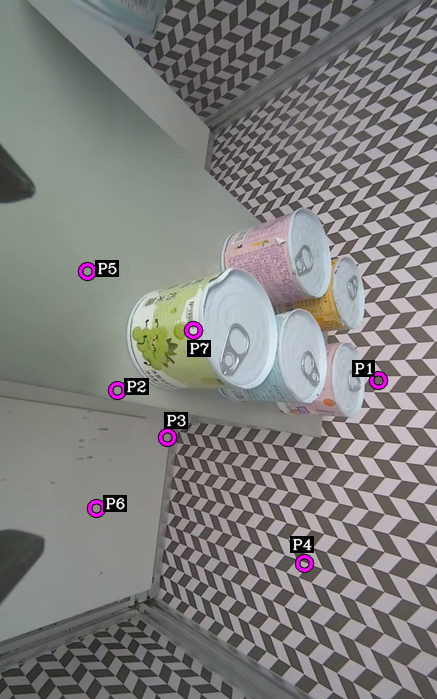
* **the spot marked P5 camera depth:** 191 mm
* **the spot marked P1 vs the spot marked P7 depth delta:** 318 mm
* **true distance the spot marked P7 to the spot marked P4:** 489 mm
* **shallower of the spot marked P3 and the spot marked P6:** The spot marked P6
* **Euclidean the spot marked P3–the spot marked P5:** 505 mm
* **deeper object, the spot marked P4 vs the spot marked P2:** The spot marked P4
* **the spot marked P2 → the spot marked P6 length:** 420 mm
